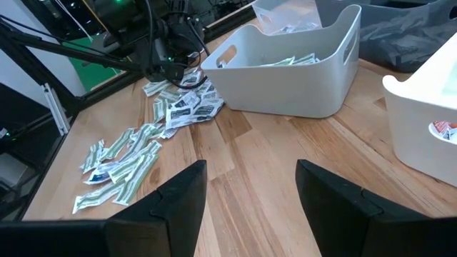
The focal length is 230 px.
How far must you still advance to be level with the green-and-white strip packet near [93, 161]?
279 mm
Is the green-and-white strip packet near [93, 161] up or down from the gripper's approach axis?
Down
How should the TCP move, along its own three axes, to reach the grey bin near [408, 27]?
Right 190 mm, up 72 mm and forward 188 mm
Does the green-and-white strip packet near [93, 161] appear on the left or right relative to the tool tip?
Left
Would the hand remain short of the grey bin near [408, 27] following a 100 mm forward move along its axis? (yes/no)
Yes
